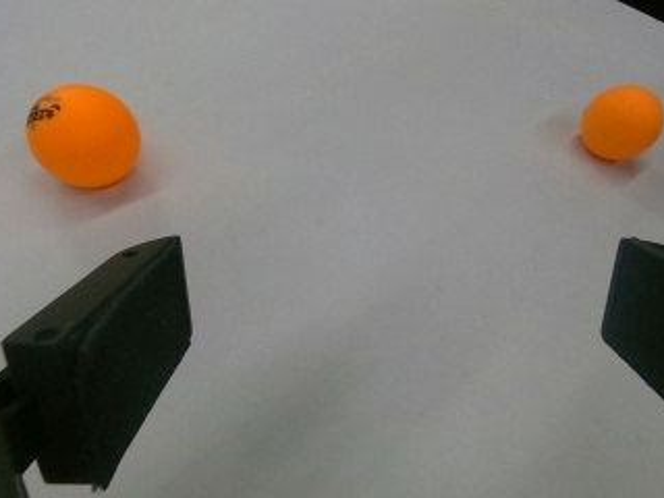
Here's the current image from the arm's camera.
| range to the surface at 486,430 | 15 cm. |
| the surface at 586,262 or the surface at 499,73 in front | The surface at 586,262. |
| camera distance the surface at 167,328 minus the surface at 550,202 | -14 cm. |
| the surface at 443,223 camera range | 21 cm. |
